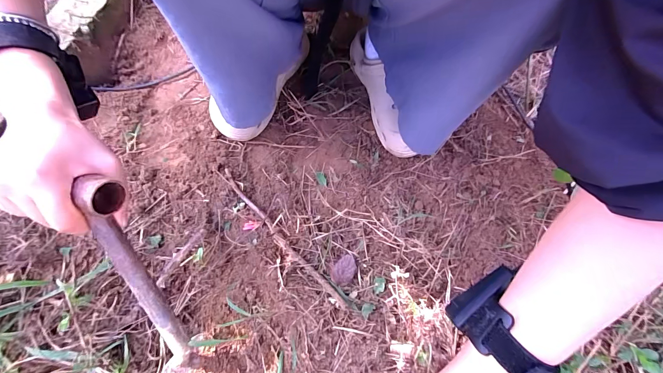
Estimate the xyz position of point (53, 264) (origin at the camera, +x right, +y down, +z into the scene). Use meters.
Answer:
(-0.380, 0.107, 0.414)

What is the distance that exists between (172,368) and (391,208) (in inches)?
12.91

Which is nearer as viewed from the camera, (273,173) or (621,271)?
(621,271)

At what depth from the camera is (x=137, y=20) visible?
0.543m

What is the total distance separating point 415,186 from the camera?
46.8 centimetres

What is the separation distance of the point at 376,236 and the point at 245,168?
8.94 inches

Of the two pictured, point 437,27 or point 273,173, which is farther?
point 273,173

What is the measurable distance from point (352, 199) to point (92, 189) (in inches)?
12.15

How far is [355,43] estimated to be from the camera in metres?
0.524

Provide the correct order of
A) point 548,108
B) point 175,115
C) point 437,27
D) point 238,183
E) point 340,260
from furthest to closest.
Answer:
point 175,115, point 238,183, point 340,260, point 437,27, point 548,108

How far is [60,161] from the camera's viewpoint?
0.229 meters

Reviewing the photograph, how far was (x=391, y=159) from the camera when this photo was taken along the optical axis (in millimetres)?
482

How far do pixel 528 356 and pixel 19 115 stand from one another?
42.5 centimetres

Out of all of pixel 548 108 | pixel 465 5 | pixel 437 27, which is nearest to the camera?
pixel 548 108

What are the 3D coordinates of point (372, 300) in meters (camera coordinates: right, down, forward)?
(0.055, 0.151, 0.403)

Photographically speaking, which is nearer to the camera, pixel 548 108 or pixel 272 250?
pixel 548 108

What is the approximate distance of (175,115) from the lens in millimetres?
508

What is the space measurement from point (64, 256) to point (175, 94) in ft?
0.965

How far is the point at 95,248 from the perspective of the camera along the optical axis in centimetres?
42.6

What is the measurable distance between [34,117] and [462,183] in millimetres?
498

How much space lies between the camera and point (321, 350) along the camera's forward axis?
0.377 m

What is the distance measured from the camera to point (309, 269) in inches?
15.90

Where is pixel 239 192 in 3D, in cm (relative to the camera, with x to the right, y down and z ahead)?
(-13.5, 0.9, 44.7)
